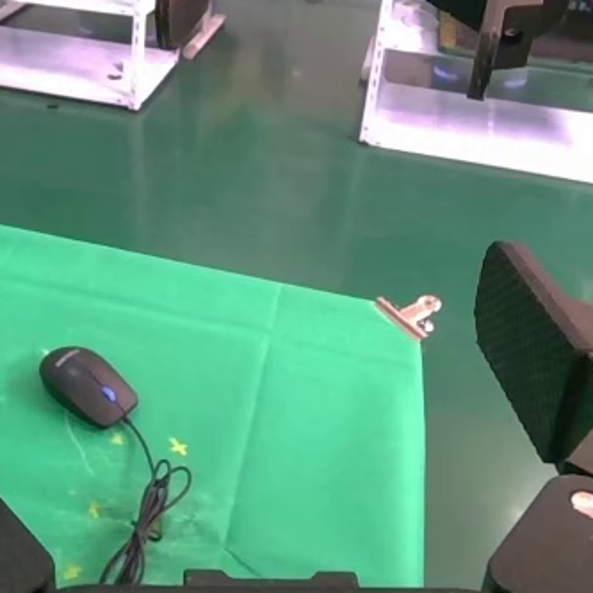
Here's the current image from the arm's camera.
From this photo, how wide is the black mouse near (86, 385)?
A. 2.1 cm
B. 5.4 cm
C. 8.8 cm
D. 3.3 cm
B.
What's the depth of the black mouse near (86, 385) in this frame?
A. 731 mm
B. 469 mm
A.
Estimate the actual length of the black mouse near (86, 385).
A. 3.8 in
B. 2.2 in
A.
